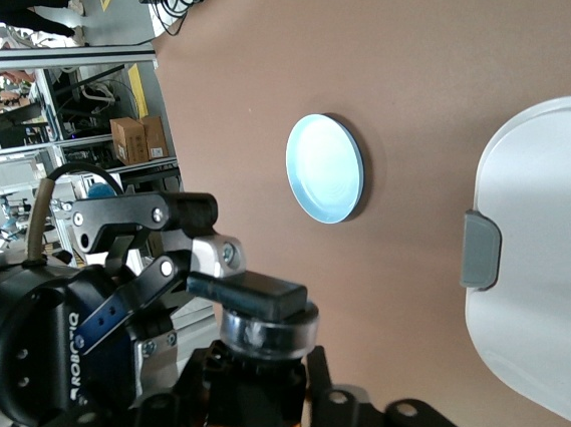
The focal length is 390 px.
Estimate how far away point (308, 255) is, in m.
0.78
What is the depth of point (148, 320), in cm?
17.7
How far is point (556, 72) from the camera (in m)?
0.37
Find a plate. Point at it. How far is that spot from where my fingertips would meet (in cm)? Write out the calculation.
Where the fingertips would meet: pixel (257, 366), depth ~ 16.4 cm
Plate: pixel (324, 163), depth ~ 65.5 cm
Ahead = object depth - fingertip depth = 65.5 - 16.4 = 49.1 cm
Right of the fingertips ~ 8.0 cm
Down from the fingertips ~ -16.3 cm
Distance = sqrt(ahead**2 + right**2 + down**2) = sqrt(49.1**2 + 8.0**2 + (-16.3)**2) = 52.3 cm
